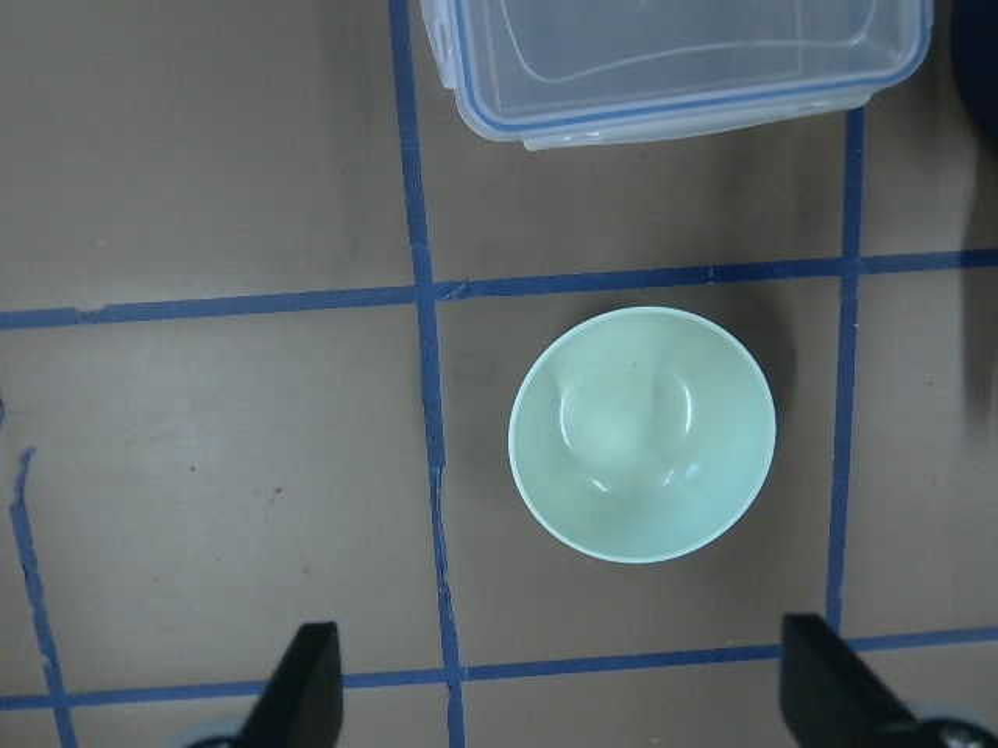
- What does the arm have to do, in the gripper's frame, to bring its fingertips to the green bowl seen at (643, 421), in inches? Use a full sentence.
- Seen from the gripper's frame, the fingertips reach the green bowl by moving 2.6 inches to the right, 0.1 inches up and 10.0 inches forward.
